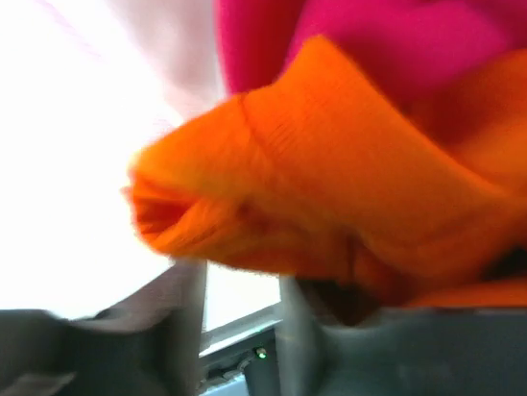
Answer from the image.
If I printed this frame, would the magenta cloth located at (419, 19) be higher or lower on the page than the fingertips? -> higher
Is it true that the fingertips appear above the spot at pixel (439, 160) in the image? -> no
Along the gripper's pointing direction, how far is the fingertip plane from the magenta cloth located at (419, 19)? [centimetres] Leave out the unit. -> 2.4
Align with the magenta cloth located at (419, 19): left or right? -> right
